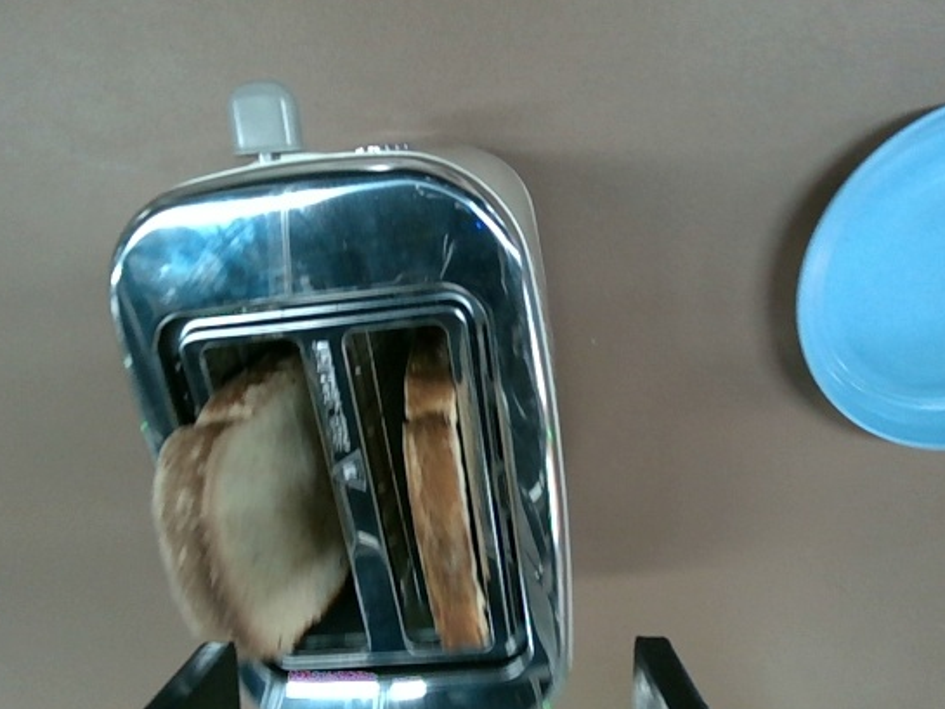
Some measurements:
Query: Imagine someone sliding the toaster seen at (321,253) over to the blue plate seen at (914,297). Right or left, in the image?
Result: right
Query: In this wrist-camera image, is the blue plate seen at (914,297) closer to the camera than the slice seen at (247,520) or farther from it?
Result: farther
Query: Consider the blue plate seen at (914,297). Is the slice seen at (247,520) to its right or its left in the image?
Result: left
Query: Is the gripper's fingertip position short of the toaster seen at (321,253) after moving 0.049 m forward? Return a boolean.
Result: true
